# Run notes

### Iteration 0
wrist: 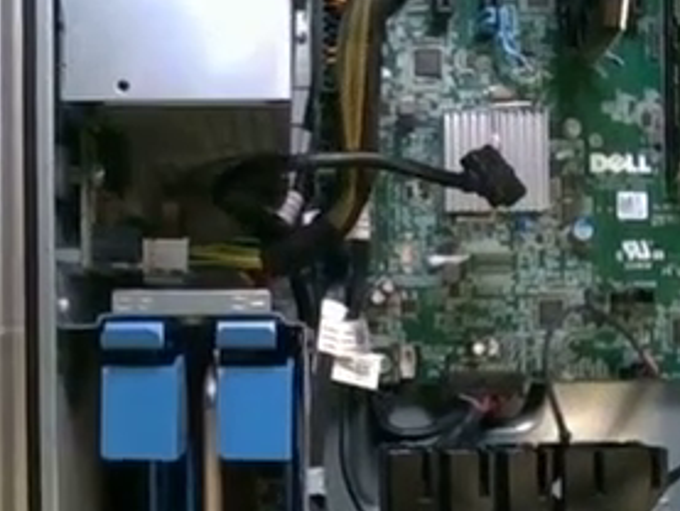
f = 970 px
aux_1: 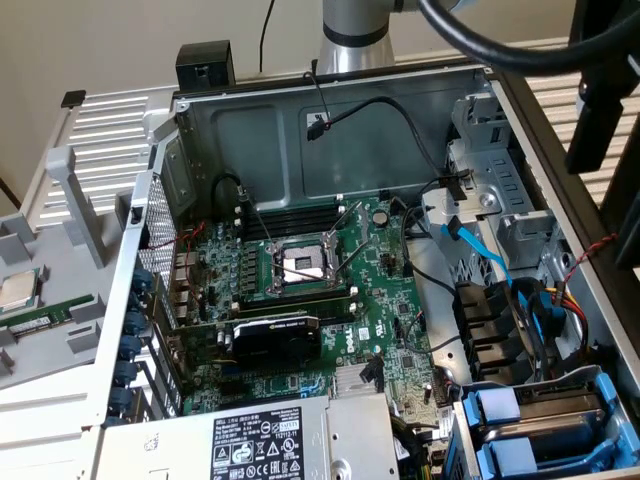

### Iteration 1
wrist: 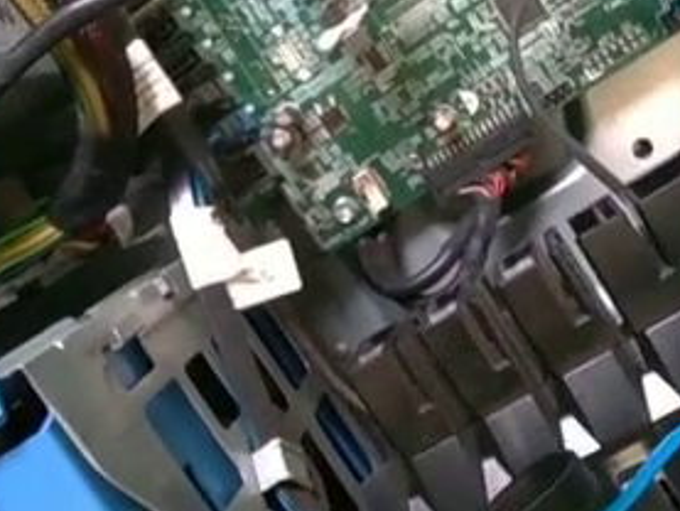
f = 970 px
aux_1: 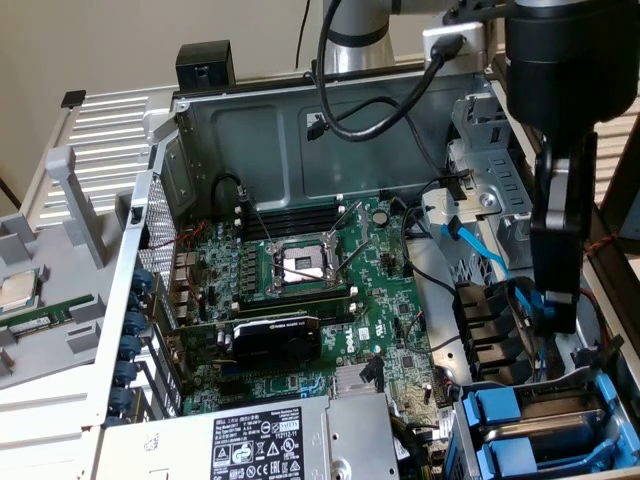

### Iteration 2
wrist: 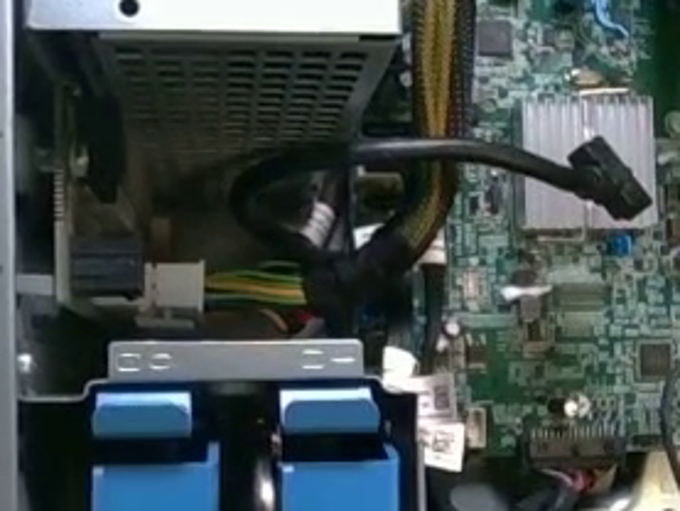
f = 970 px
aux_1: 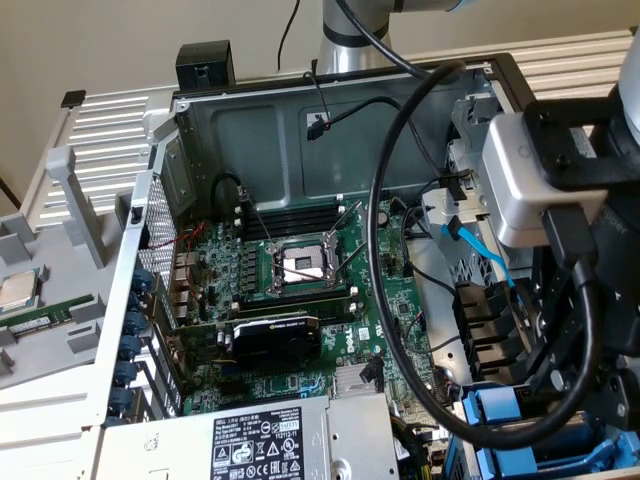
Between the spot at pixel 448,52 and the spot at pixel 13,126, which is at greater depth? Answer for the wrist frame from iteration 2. the spot at pixel 448,52
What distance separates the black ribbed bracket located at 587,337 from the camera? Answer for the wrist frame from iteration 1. 217 mm from the camera.
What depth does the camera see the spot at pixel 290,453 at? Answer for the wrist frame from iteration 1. Around 232 mm.
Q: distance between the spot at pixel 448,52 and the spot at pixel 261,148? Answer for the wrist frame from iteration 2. Estimated: 51 mm.
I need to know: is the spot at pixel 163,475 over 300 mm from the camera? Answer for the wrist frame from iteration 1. no
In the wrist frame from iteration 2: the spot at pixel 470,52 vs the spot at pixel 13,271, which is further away Probably the spot at pixel 470,52.
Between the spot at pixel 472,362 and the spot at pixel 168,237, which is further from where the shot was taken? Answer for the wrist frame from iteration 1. The spot at pixel 168,237, it's more distant.
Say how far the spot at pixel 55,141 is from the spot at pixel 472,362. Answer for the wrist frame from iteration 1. I'd say 135 mm.
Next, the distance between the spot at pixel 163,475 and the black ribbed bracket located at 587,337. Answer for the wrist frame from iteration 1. They're about 98 mm apart.
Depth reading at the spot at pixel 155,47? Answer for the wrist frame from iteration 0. Approximately 267 mm.
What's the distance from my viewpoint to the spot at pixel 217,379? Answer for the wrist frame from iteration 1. Around 240 mm.
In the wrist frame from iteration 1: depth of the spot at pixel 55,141 274 mm from the camera.
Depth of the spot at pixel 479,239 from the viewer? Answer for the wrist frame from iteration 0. It's roughly 417 mm from the lens.
